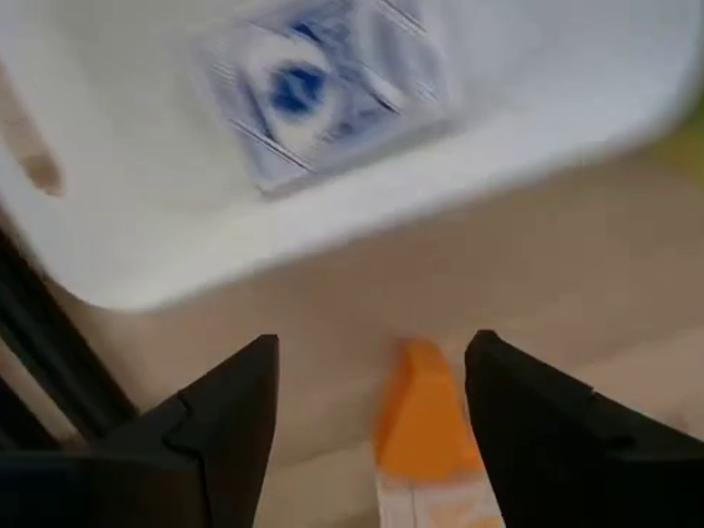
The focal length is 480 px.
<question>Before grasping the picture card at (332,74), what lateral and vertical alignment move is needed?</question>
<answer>0.3 in left, 2.5 in up</answer>
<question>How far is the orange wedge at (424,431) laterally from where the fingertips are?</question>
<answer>1.4 in right</answer>
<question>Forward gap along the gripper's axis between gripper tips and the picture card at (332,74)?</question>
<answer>4.4 in</answer>
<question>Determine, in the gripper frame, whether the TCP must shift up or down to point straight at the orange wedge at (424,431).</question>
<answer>down</answer>
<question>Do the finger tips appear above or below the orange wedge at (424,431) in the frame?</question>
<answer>above</answer>
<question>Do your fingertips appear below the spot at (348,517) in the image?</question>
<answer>no</answer>
